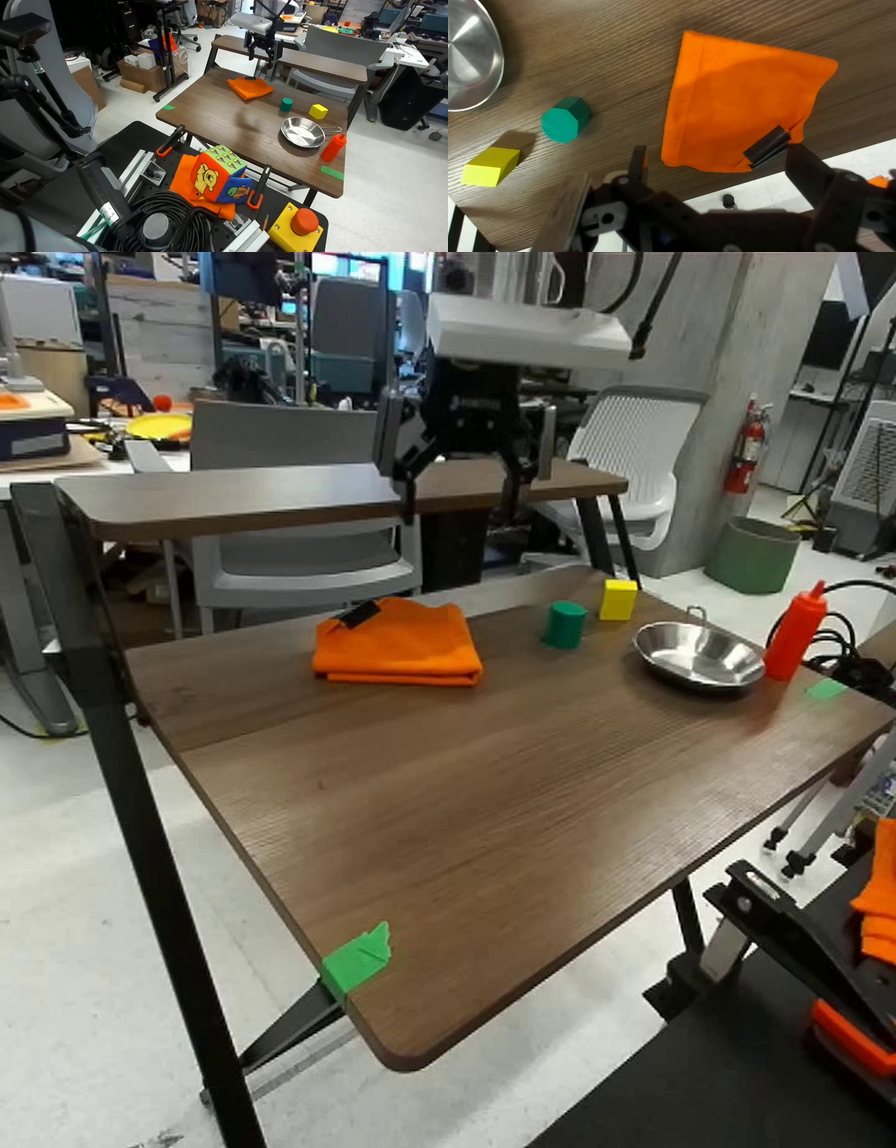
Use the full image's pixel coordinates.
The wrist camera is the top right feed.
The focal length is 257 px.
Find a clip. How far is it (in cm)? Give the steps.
Pixel: (768, 145)
Endpoints: (750, 161), (788, 132)
Apparent size = √((788 - 750)² + (161 - 132)²) = 48 px
True size ≈ 5.6 cm
Distance = focal length · true size / apparent size = 257 · 5.6 / 48 = 30.0 cm
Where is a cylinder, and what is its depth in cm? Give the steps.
Pixel: (564, 122)
Endpoints: (547, 136), (586, 103)
Apparent size = √((586 - 547)² + (136 - 103)²) = 51 px
True size ≈ 5.7 cm
Distance = focal length · true size / apparent size = 257 · 5.7 / 51 = 28.7 cm
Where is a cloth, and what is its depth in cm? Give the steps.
Pixel: (738, 105)
Endpoints: (669, 96), (804, 122)
Apparent size = √((804 - 669)² + (122 - 96)²) = 137 px
True size ≈ 16.3 cm
Distance = focal length · true size / apparent size = 257 · 16.3 / 137 = 30.6 cm
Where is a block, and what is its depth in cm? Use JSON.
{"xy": [490, 166], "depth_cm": 28.2}
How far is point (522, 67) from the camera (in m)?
0.286
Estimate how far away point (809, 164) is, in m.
0.136
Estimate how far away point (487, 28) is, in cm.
26.0
